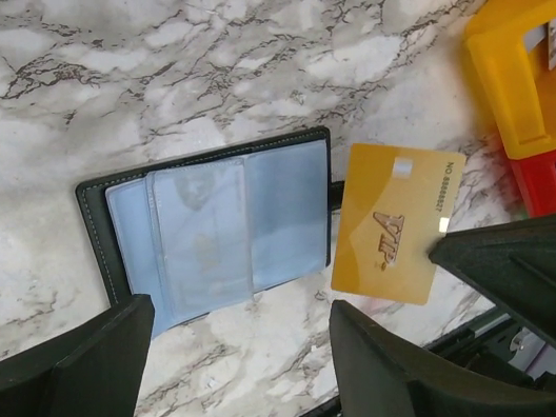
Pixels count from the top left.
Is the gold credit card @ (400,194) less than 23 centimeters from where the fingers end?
Yes.
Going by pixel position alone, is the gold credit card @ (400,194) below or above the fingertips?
Above.
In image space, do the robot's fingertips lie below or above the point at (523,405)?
Above.
